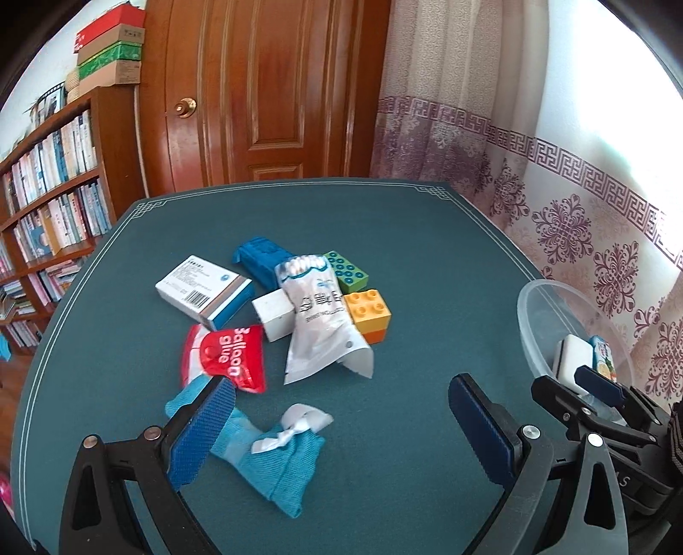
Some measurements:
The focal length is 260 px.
### Say which is more distant from the camera: the white box at (201, 290) or the green brick at (346, 271).
green brick

### Does the camera see the teal cloth at (273, 448) from a shorter distance than the red balloon-glue packet at (226, 354)?
Yes.

### For this image, determine the depth of the wooden door at (265, 94). (in meters) Round it.
0.63

### Out of the point at (542, 215) and the orange brick at (369, 312), which is closer in?
orange brick at (369, 312)

